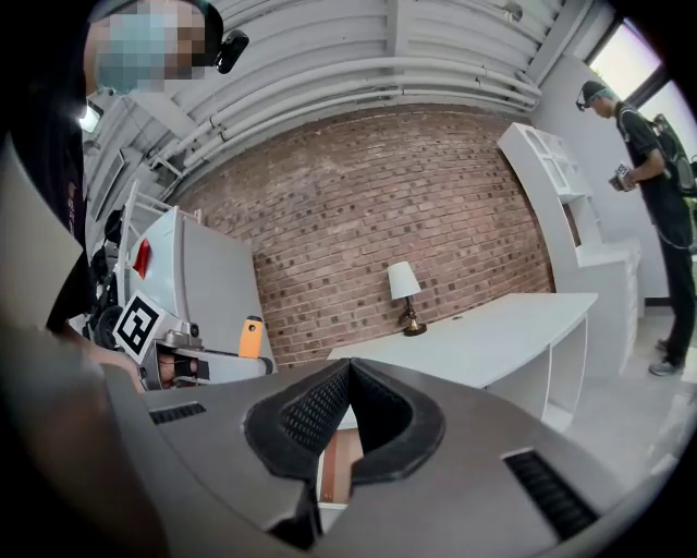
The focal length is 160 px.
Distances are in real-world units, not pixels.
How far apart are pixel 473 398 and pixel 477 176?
5.086ft

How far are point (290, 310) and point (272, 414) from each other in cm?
103.3

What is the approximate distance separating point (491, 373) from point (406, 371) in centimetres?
44.2

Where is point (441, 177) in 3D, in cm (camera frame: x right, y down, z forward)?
(65.7, -70.5, 100.1)

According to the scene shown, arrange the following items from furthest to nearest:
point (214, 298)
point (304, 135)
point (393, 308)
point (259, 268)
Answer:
point (304, 135)
point (259, 268)
point (393, 308)
point (214, 298)

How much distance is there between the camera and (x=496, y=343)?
432 mm

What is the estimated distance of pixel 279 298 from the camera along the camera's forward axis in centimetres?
101.6

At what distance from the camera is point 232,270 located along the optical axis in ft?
2.500

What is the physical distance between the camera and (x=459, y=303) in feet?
3.004

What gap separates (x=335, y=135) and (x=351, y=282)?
120.4 centimetres

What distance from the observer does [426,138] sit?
3.427 ft

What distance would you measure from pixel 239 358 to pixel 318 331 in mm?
861

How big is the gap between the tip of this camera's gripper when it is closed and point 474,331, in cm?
75.6

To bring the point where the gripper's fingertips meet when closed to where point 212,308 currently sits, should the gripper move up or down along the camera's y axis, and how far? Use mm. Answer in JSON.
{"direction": "down", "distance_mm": 95}

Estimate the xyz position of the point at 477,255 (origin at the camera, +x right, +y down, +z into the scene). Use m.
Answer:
(0.840, -0.125, 0.931)

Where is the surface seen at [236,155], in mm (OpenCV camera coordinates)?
(-1113, -1165, 1205)

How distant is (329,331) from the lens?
96.8cm

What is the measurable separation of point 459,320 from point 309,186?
1.279 m

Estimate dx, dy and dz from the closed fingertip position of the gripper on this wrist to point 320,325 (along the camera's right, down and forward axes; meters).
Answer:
(-0.178, 0.260, 0.870)

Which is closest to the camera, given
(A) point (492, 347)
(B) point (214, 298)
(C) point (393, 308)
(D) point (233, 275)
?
(A) point (492, 347)

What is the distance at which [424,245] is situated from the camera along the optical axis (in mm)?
969

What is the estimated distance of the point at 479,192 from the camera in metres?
0.966

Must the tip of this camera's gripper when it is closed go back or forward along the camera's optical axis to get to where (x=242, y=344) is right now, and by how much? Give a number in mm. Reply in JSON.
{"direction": "forward", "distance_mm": 69}

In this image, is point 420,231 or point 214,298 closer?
point 214,298

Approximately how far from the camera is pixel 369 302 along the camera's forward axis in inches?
37.99

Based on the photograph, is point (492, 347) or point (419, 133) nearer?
point (492, 347)

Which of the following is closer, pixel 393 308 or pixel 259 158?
pixel 393 308
